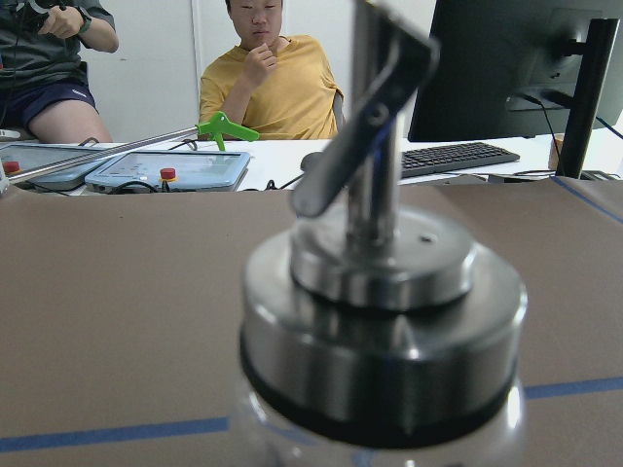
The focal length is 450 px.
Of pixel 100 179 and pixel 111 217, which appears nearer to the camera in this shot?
pixel 111 217

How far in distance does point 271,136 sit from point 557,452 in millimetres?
1312

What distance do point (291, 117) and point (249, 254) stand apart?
1.096 m

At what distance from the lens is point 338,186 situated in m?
0.157

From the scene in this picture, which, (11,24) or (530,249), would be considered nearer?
(530,249)

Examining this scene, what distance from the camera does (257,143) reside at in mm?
1226

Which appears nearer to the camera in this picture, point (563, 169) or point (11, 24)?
point (563, 169)

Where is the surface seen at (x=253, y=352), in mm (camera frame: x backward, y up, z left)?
(-176, -47, 23)

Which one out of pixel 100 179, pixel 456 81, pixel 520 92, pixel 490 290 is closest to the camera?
pixel 490 290

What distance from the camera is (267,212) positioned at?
1.853 feet

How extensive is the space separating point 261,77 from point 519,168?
773 millimetres

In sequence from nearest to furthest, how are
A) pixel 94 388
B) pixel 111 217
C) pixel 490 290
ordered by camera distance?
pixel 490 290 < pixel 94 388 < pixel 111 217

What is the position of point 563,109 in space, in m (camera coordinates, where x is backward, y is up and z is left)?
(-0.824, 0.225, -0.459)

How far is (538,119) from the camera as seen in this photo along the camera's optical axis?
32.12 inches

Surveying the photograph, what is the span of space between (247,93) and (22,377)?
1.185 meters

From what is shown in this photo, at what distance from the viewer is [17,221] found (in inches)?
20.50

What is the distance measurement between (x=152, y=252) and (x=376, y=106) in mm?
371

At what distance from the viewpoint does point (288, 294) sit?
17.4 centimetres

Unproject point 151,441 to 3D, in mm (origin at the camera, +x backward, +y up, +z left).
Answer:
(-258, -120, 92)

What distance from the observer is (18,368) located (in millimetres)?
307

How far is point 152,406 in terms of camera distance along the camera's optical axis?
28.1cm

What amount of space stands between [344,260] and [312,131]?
1386 millimetres

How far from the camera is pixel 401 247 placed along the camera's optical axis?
6.88 inches
